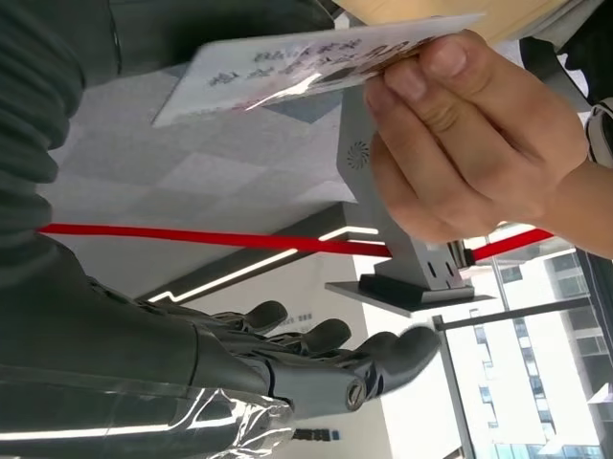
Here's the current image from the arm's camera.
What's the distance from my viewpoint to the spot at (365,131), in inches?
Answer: 56.0 inches.
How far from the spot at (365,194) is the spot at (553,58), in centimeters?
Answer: 72.0 centimeters.
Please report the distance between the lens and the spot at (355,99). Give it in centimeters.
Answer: 147.1 centimeters.
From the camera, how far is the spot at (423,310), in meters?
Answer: 1.082 meters.
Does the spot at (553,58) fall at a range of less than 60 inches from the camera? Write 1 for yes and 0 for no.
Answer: 1
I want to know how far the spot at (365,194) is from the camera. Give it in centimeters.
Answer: 140.0 centimeters.
